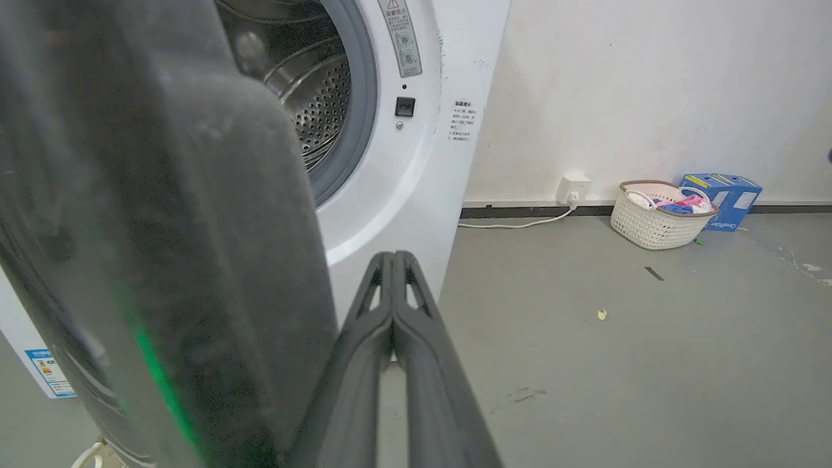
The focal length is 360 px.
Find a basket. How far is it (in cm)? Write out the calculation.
Location: (658, 229)
Edge pixels: (615, 205), (704, 226)
Apparent size = √((704 - 615)² + (226 - 205)²) = 91 px
Physical size ≈ 29.3 cm
Distance = focal length · physical size / apparent size = 360 · 29.3 / 91 = 115.9 cm
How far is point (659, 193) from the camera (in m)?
1.20
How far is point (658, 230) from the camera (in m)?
1.13
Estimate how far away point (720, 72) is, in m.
1.09
